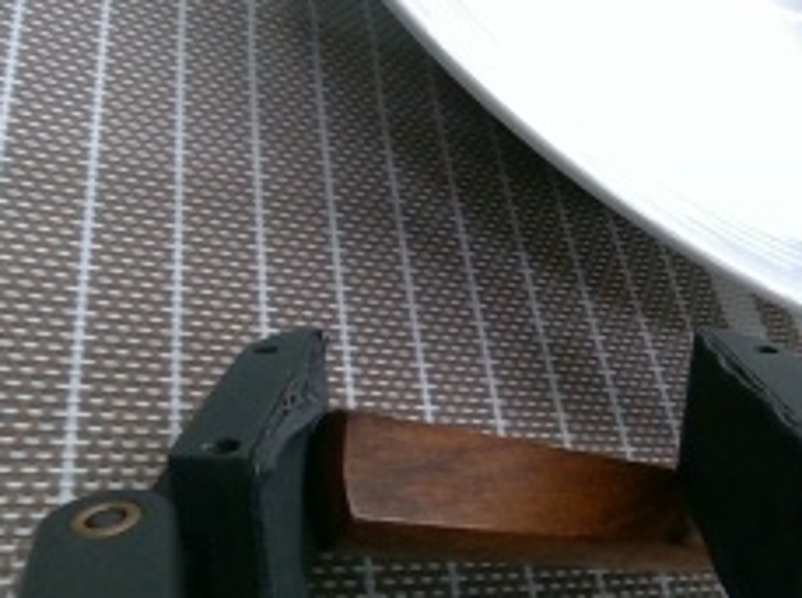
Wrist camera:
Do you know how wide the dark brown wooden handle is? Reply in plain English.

1.6cm

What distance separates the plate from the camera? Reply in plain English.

About 20.7cm.

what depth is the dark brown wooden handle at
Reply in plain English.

9.0cm or so.

